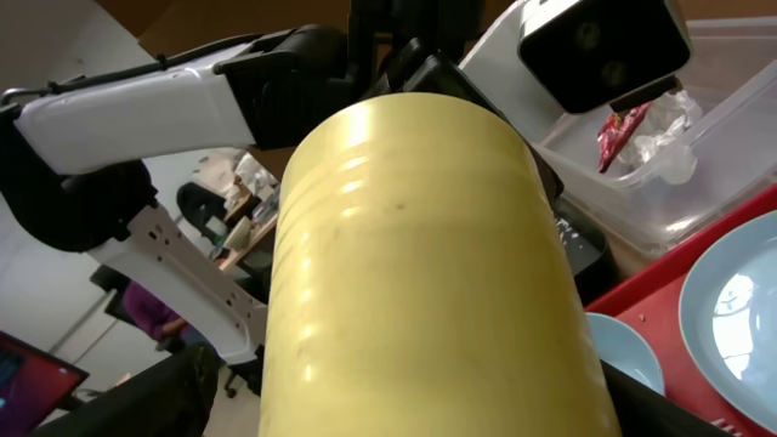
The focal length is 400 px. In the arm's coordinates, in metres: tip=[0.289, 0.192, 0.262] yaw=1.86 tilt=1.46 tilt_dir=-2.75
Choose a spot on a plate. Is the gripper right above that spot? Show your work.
Plate: at (730, 287)
Going straight down, the gripper lands at: (384, 361)
Error right in the picture ~ 0.120 m
Error up in the picture ~ 0.164 m
Picture right, in the arm's axes = (cos(yaw), sin(yaw)) = (cos(1.86), sin(1.86)) = (-0.285, 0.958)
Picture up, in the arm's axes = (-sin(yaw), cos(yaw)) = (-0.958, -0.285)
Move = error right * picture right + error up * picture up = 0.120 * (-0.285, 0.958) + 0.164 * (-0.958, -0.285) = (-0.191, 0.068) m
Target = tip + move = (0.289, 0.192) + (-0.191, 0.068) = (0.098, 0.260) m
Distance to move = sqrt((-0.191)**2 + 0.068**2) = 0.203 m
Lined up (within 0.02 m)? 0.203 >= 0.02, so no
